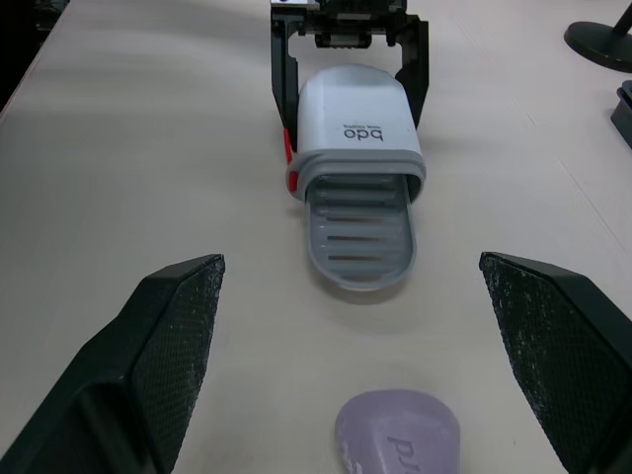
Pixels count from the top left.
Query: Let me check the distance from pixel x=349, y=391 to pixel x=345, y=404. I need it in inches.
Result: 0.4 in
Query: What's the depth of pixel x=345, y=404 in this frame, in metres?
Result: 0.151 m
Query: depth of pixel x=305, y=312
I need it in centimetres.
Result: 18.7 cm
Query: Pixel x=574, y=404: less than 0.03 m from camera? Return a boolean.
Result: false
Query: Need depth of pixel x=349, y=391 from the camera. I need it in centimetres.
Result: 16.0 cm
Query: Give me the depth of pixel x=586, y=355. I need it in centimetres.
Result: 6.3 cm
